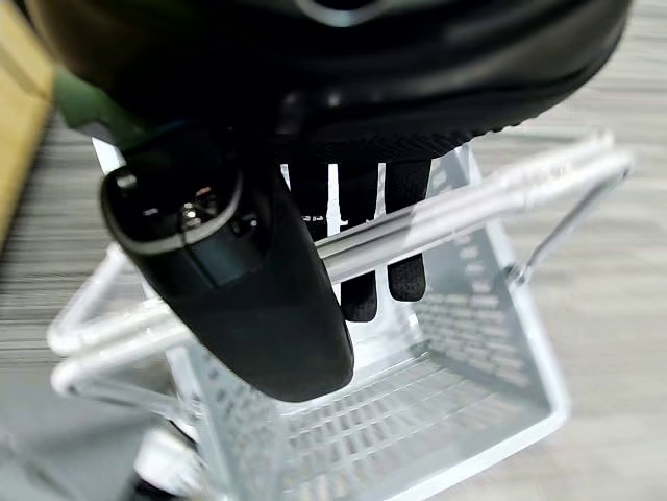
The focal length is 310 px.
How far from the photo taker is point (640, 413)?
590mm

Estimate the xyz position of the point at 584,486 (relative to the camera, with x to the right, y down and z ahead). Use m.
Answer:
(0.449, 0.403, 0.550)

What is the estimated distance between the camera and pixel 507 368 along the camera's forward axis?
28.2 centimetres

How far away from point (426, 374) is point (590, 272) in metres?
0.570

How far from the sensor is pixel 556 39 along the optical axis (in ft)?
0.154

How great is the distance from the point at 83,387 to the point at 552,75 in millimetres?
158

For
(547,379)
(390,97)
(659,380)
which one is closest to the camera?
(390,97)

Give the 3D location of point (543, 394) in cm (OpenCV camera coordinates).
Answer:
(17.3, 10.9, 25.6)

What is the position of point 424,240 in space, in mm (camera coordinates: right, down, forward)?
(29, -6, 98)

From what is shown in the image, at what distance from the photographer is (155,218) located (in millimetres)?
51

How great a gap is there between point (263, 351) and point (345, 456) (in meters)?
0.302

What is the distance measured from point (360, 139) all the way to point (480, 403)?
1.040ft

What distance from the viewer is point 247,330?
0.211 feet

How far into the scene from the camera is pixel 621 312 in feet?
2.162

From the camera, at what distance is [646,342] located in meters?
0.636

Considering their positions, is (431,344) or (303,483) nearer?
(303,483)

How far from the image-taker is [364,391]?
36.2cm

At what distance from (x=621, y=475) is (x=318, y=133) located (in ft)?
2.739

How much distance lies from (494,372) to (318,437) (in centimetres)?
20.0

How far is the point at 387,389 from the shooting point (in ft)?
1.165

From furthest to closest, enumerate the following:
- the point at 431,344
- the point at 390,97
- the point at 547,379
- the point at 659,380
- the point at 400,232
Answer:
1. the point at 659,380
2. the point at 431,344
3. the point at 547,379
4. the point at 400,232
5. the point at 390,97

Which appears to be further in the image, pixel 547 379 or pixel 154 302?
pixel 547 379

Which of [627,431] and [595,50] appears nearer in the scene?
[595,50]
